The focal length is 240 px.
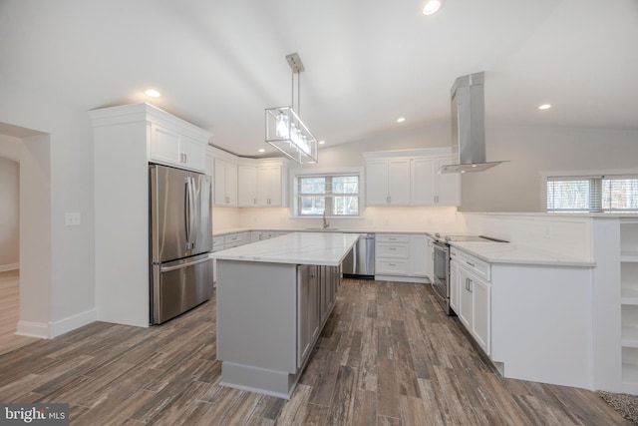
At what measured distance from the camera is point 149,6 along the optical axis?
154 cm

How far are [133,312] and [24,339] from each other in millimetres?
879

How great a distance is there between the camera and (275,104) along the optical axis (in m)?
3.04

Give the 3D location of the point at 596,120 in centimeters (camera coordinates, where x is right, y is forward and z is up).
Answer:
(436, 371, 146)

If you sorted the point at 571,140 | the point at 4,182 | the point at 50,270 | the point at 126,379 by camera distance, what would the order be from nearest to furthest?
the point at 126,379, the point at 50,270, the point at 571,140, the point at 4,182

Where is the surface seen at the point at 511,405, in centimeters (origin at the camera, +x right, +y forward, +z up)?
(123, 151, -123)

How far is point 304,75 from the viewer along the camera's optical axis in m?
2.45

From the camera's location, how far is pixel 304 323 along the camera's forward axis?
1726 millimetres

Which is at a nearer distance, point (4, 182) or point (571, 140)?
point (571, 140)

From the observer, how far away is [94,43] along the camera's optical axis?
1780 millimetres

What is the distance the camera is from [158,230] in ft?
8.35

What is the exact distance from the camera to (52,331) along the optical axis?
2.31m

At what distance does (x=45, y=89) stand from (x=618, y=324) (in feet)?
16.3

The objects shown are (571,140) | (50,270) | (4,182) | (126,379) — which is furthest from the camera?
(4,182)

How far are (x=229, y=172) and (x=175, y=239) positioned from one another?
7.05ft

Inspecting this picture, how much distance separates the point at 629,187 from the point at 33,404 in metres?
7.64

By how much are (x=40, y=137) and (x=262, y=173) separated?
3.09 metres

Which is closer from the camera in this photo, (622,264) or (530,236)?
(622,264)

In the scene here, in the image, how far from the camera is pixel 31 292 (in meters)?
2.38

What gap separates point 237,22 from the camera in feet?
5.73

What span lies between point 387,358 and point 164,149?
3130 mm

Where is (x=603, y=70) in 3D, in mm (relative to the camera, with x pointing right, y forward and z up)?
(3072, 2551, 1539)

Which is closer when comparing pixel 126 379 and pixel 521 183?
pixel 126 379
